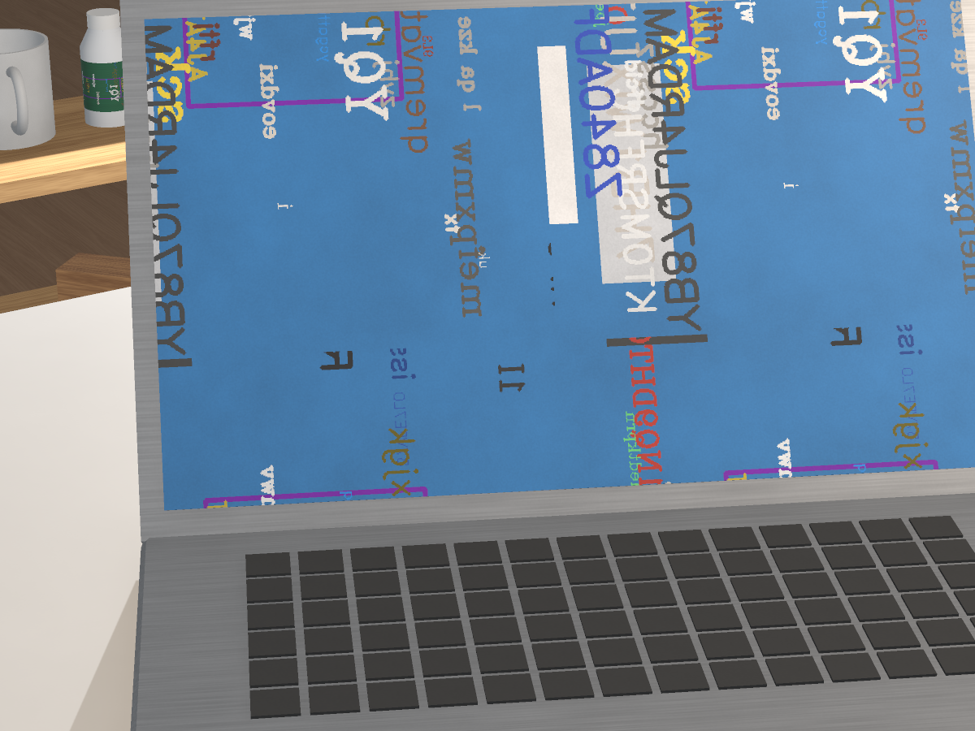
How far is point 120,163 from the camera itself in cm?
206.0

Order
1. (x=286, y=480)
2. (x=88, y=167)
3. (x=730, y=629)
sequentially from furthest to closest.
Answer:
(x=88, y=167)
(x=286, y=480)
(x=730, y=629)

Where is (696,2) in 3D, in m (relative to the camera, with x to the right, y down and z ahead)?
(0.082, -0.143, 0.907)

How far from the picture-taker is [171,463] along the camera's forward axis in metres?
0.86

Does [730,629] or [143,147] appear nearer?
[730,629]

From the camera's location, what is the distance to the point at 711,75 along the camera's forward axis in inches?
35.53

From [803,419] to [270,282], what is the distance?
210 millimetres

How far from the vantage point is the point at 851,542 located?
0.85m

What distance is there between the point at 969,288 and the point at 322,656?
301mm

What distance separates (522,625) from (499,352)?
12.6 centimetres

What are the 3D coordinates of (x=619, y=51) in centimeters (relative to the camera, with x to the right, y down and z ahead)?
(5.2, -12.3, 90.1)

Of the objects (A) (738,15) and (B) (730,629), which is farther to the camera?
(A) (738,15)

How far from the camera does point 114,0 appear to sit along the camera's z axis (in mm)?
4187

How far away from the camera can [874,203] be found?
900mm

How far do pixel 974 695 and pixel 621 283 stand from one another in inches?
8.72

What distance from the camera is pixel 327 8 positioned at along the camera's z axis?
0.89m

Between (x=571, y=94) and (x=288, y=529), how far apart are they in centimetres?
20.1

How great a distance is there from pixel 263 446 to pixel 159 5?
6.92 inches

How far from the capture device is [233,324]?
34.20 inches

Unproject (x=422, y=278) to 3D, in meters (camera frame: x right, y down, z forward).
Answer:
(-0.025, -0.033, 0.878)

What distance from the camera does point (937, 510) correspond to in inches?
34.29

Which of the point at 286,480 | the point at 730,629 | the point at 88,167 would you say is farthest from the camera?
the point at 88,167
